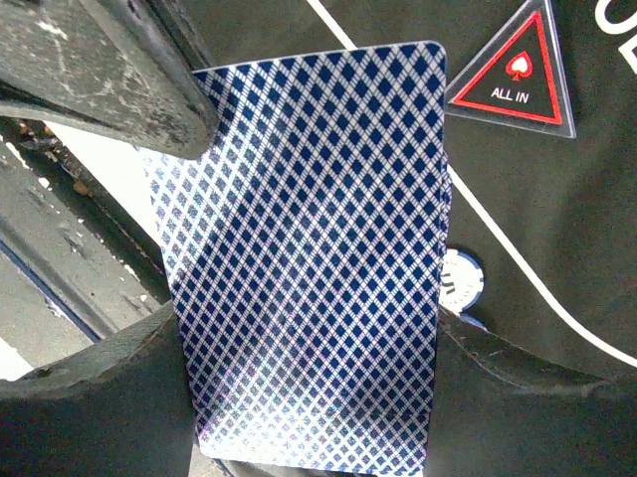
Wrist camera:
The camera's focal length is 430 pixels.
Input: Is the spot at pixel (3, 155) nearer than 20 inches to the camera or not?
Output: yes
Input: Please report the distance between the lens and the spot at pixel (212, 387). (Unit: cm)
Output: 11.1 centimetres
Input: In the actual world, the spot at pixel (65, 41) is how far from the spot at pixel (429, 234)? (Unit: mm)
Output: 73 millimetres
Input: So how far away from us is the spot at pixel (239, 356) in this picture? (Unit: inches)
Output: 4.2 inches
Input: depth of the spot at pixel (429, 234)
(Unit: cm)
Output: 9.0 centimetres
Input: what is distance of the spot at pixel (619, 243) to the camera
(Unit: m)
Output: 0.234 metres
